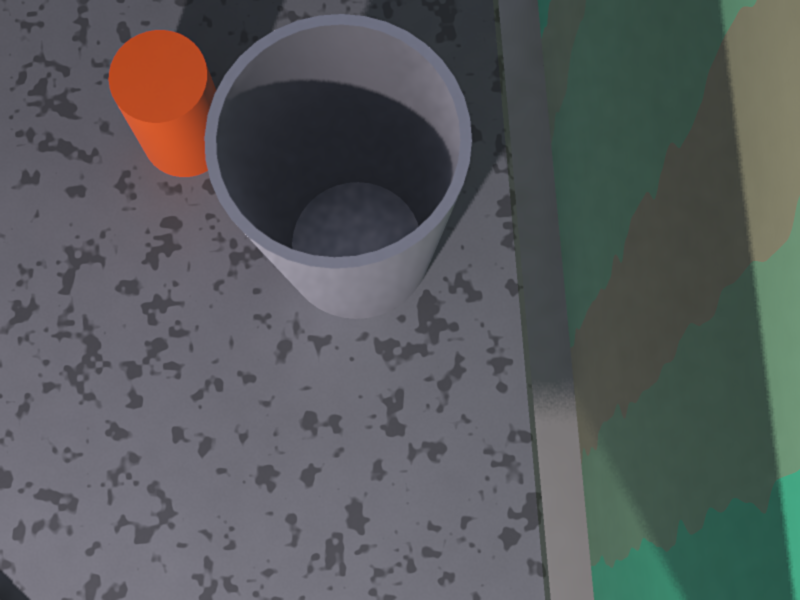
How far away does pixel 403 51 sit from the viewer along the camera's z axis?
0.40m

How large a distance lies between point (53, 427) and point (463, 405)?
5.27 inches

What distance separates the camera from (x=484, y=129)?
50.4 cm

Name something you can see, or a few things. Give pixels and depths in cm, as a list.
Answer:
- cylinder [165, 98]: 45.1 cm

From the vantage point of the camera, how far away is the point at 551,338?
141.3 centimetres

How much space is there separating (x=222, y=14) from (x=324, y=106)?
95 mm

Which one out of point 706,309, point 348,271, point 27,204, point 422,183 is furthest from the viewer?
point 706,309

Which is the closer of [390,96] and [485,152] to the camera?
[390,96]

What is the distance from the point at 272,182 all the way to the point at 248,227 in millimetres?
73

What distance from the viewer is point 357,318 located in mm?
490

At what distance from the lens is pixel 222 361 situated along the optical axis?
48.8cm

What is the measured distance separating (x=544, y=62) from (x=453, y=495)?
1.04 meters

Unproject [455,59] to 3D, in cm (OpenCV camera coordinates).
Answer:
(1.9, -8.3, 51.0)

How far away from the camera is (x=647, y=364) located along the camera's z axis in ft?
3.16

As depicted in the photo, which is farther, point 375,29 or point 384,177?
point 384,177

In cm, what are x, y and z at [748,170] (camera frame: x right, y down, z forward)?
(15.3, -5.7, 65.2)

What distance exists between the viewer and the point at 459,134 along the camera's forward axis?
38.8cm

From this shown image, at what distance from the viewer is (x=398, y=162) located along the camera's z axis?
1.540 feet
